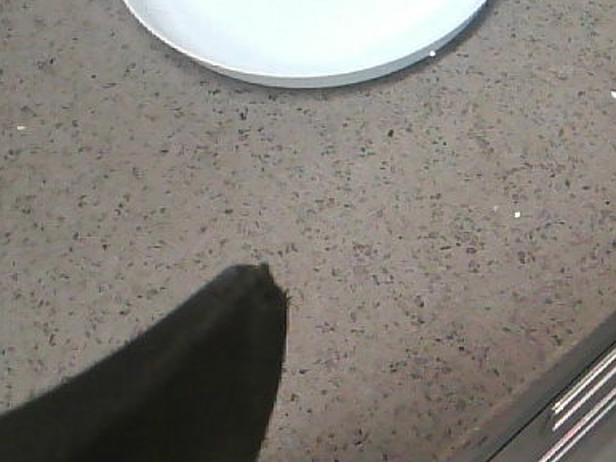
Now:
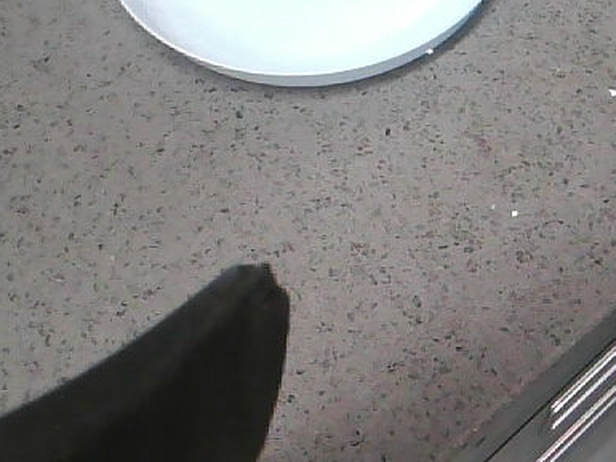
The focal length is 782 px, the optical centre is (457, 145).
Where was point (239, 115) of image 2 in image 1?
[242, 117]
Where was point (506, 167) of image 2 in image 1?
[508, 168]
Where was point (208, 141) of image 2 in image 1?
[212, 142]
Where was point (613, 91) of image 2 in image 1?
[615, 94]
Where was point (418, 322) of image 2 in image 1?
[420, 322]
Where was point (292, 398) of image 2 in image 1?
[294, 397]
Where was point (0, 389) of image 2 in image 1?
[5, 387]
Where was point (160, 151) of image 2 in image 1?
[164, 152]
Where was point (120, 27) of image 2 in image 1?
[125, 29]
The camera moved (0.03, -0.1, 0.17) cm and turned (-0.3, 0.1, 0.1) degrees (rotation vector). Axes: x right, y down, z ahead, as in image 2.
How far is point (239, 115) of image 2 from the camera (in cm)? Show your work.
Match in image 1: (242, 117)
Lens distortion: small
With the camera's turn undone = (242, 117) rotated by (0.3, -0.1, -0.1) degrees = (240, 113)
Shift in y = 113 − 115 = -2 px, too small to triangulate
Depth by eye ≈ 32.5 cm
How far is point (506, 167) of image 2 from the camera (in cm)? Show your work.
Match in image 1: (508, 168)
Lens distortion: small
With the camera's turn undone = (508, 168) rotated by (0.3, -0.1, -0.1) degrees = (507, 164)
Shift in y = 164 − 167 = -3 px, too small to triangulate
Depth by eye ≈ 31.3 cm
